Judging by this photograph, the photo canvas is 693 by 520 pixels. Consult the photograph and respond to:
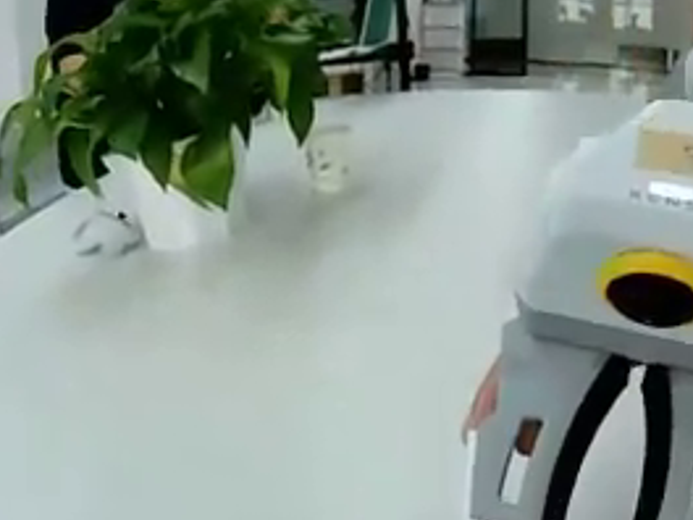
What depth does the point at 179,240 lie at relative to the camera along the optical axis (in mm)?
644

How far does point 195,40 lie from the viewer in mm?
474

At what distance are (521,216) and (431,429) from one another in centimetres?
35.9

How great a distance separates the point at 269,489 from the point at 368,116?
114.9 cm

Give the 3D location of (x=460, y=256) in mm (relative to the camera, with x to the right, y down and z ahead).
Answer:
(108, -4, 521)

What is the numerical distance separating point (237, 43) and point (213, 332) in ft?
0.888

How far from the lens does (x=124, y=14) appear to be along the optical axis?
55.4cm

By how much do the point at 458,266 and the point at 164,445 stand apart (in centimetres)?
29.9

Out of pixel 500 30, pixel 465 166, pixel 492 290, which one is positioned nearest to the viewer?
pixel 492 290

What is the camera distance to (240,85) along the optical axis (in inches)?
21.10

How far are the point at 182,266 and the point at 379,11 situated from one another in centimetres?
134.5

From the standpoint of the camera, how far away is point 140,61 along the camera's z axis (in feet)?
1.606

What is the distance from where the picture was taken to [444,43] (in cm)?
644.1

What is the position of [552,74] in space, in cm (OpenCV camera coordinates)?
(221.6, -219.7, 586.0)

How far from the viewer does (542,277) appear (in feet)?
0.413

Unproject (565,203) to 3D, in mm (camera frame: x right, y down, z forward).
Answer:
(46, -13, 111)

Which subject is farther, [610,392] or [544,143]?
[544,143]

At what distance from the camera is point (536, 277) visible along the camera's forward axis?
0.128 m

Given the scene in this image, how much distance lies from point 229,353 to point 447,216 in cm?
31.0

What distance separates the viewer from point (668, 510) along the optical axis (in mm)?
120

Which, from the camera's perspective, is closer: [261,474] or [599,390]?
[599,390]

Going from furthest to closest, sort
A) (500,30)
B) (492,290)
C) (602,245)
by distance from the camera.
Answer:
(500,30) → (492,290) → (602,245)
